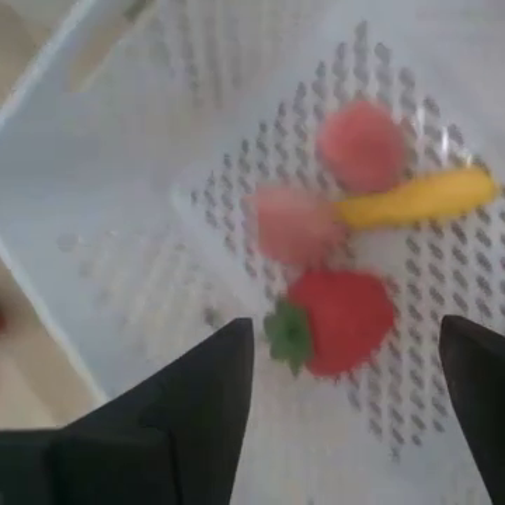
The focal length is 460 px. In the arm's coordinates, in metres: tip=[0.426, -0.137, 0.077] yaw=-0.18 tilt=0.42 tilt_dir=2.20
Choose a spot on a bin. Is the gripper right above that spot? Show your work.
Bin: at (65, 128)
Going straight down, the gripper lands at: (383, 296)
Error right in the picture ≈ -0.095 m
Error up in the picture ≈ 0.056 m
Picture right, in the arm's axes = (cos(yaw), sin(yaw)) = (cos(-0.18), sin(-0.18)) = (0.984, -0.179)
Picture up, in the arm's axes = (-sin(yaw), cos(yaw)) = (0.179, 0.984)
Move = error right × picture right + error up × picture up = -0.095 × (0.984, -0.179) + 0.056 × (0.179, 0.984) = (-0.083, 0.072) m
Target = tip + move = (0.426, -0.137) + (-0.083, 0.072) = (0.343, -0.065) m
Length of the move = √((-0.083)² + 0.072²) = 0.110 m
Lined up (within 0.02 m)? 0.110 ≥ 0.02, so no
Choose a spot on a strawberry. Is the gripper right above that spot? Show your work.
Strawberry: at (334, 320)
Going straight down, the gripper lands at: (383, 296)
Error right in the picture ≈ -0.016 m
Error up in the picture ≈ -0.008 m
Picture right, in the arm's axes = (cos(yaw), sin(yaw)) = (cos(-0.18), sin(-0.18)) = (0.984, -0.179)
Picture up, in the arm's axes = (-sin(yaw), cos(yaw)) = (0.179, 0.984)
Move = error right × picture right + error up × picture up = -0.016 × (0.984, -0.179) + (-0.008) × (0.179, 0.984) = (-0.017, -0.005) m
Target = tip + move = (0.426, -0.137) + (-0.017, -0.005) = (0.409, -0.142) m
Length of the move = √((-0.017)² + (-0.005)²) = 0.018 m
Lined up (within 0.02 m)? 0.018 < 0.02, so yes
